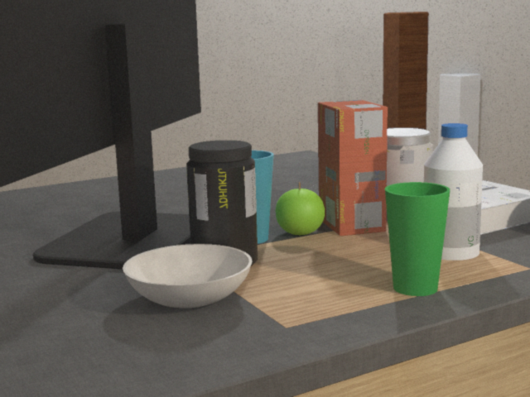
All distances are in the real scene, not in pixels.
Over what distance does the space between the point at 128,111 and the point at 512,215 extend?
1.706 ft

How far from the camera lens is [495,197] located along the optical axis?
3.429 feet

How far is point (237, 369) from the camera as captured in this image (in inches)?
25.21

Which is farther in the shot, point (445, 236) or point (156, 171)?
point (156, 171)

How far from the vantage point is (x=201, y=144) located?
882 mm

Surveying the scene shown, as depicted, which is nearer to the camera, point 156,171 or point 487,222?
point 487,222

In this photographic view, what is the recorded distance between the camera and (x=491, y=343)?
274.7cm

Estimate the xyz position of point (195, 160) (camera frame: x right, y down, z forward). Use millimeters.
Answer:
(-78, -42, 855)

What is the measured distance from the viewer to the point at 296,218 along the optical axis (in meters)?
0.986

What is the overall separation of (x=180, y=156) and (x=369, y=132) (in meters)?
2.801

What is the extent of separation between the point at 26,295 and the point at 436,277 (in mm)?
434

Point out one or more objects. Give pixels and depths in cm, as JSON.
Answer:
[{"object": "cup", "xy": [416, 235], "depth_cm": 76.8}, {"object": "jar", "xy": [223, 195], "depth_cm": 84.9}]

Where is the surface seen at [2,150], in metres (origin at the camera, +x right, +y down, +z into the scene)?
(-0.252, -0.046, 0.734)

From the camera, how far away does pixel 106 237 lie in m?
0.996

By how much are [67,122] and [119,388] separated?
1.139 feet

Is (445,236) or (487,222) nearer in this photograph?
(445,236)

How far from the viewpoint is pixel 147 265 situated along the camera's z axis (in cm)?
83.1

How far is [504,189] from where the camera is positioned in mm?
1086
